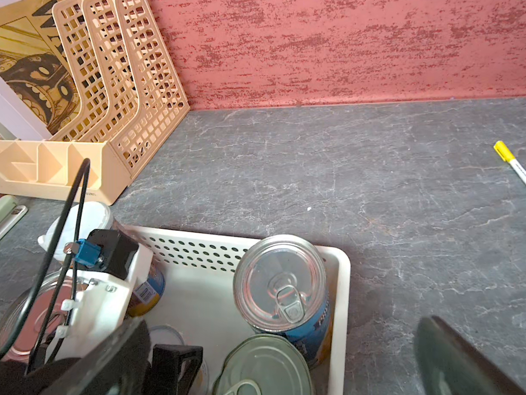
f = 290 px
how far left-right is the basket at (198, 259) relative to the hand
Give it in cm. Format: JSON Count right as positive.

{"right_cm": -10.6}

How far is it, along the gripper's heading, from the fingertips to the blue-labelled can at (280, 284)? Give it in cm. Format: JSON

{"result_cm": 12.6}

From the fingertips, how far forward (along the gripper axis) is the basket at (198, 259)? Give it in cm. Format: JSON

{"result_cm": 22.8}

